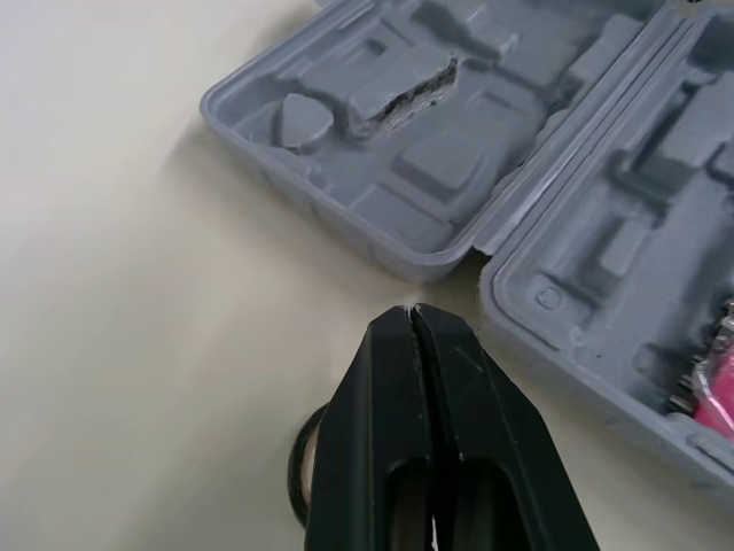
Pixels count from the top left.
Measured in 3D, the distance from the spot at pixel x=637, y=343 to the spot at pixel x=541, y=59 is 13 centimeters.
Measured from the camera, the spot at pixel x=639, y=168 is 16 centimeters away.
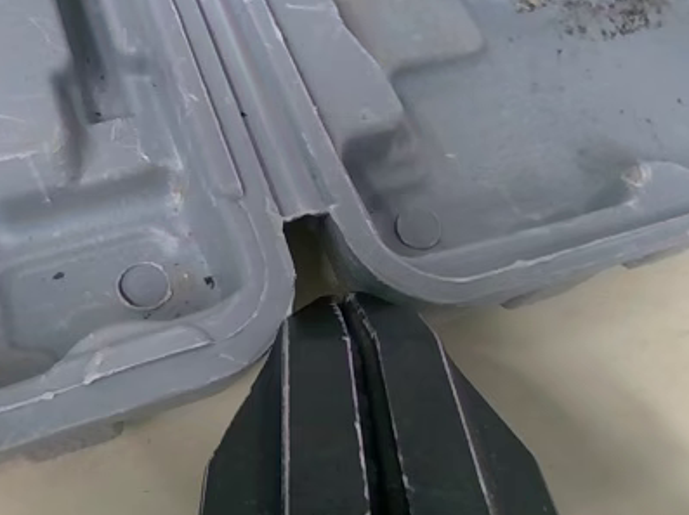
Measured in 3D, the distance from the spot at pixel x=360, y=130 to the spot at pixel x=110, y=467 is 6 centimeters.
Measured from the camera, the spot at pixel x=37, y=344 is 10 centimeters away.
